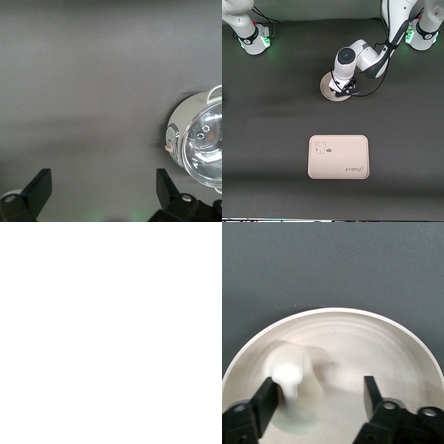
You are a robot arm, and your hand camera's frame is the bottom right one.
Question: What is the projected distance from the fingertips to the plate at (393, 346) along the approach direction?
Answer: 2.1 centimeters or so.

Question: side-to-side offset of the off-white bun at (291, 380) from fingertips
Answer: 1.8 centimeters to the left.

Question: What's the planar correction from the current tool axis to the plate at (393, 346)?
Answer: Move 6.1 centimeters to the right and 3.4 centimeters up.

